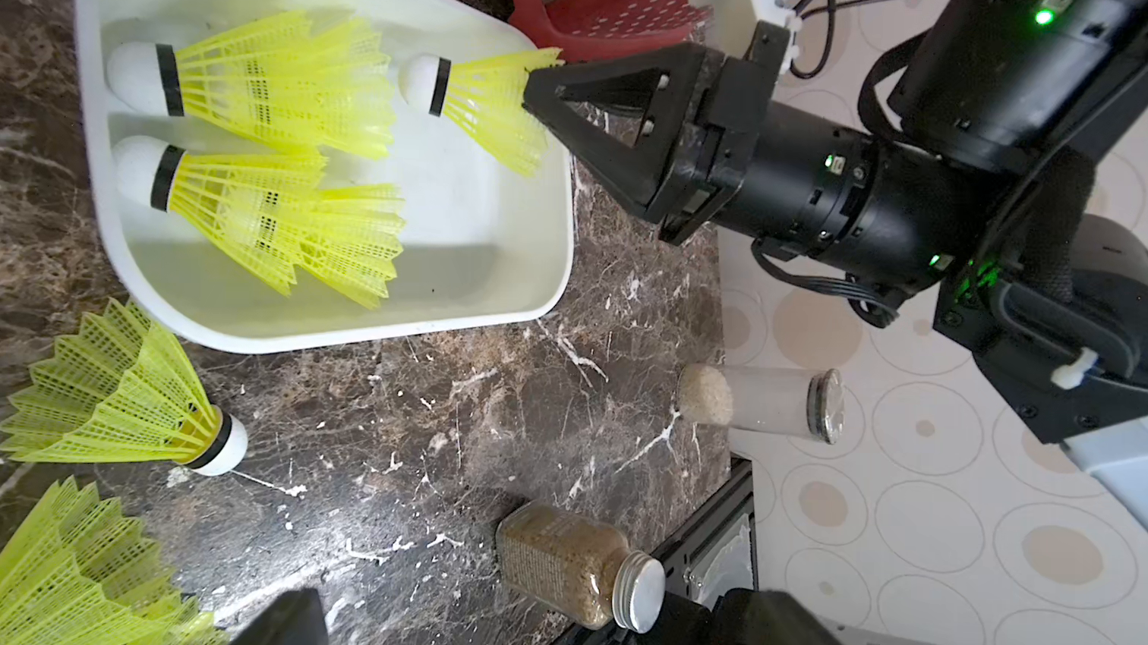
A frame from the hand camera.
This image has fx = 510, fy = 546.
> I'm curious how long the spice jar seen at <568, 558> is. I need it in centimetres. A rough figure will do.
About 12cm.
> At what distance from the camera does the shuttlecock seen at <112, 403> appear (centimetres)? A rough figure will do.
About 17cm.
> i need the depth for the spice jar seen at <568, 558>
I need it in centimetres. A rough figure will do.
About 33cm.
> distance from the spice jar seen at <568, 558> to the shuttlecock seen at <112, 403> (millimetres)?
About 257mm.
